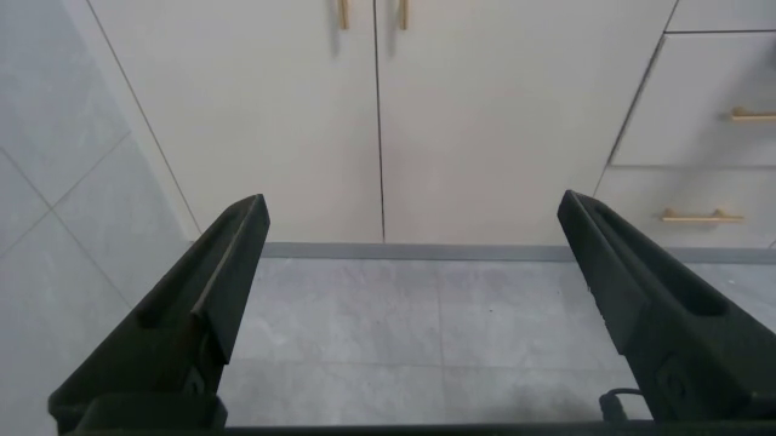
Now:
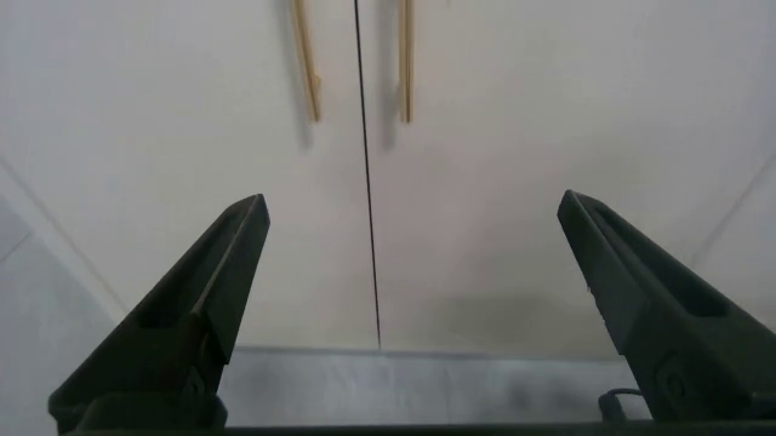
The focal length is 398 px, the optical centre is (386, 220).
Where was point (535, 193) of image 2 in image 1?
[489, 89]
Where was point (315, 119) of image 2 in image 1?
[344, 27]
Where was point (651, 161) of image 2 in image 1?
[563, 64]
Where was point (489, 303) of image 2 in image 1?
[464, 191]
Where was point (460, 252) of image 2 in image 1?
[441, 141]
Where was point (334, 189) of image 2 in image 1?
[355, 86]
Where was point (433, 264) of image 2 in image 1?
[422, 152]
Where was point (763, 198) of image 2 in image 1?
[643, 95]
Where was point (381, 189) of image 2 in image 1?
[386, 86]
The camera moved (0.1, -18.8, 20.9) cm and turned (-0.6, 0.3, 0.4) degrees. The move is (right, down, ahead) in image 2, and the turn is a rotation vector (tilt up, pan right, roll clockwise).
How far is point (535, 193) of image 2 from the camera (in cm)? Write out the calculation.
Same point in image 1: (489, 89)
Lens distortion: small
With the camera's turn undone = (489, 89) rotated by (0.6, -0.3, -0.4) degrees = (486, 84)
Shift in y = 84 − 193 = -109 px
Pixels from centre = 84 − 220 = -136 px
Depth = (focal length × move down − pixels from centre × move ahead) ÷ shift = (398 × (-18.8) − (-136) × 20.9) ÷ (-109) = (-7482.4 − (-2842.4)) ÷ (-109) = -4640 ÷ (-109) = 42.6 cm
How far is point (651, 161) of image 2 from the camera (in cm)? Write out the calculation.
Same point in image 1: (563, 64)
Lens distortion: small
With the camera's turn undone = (563, 64) rotated by (0.6, -0.3, -0.4) degrees = (560, 58)
Shift in y = 58 − 161 = -103 px
Pixels from centre = 58 − 220 = -162 px
Depth = (focal length × move down − pixels from centre × move ahead) ÷ shift = (398 × (-18.8) − (-162) × 20.9) ÷ (-103) = (-7482.4 − (-3385.8)) ÷ (-103) = -4096.6 ÷ (-103) = 39.8 cm
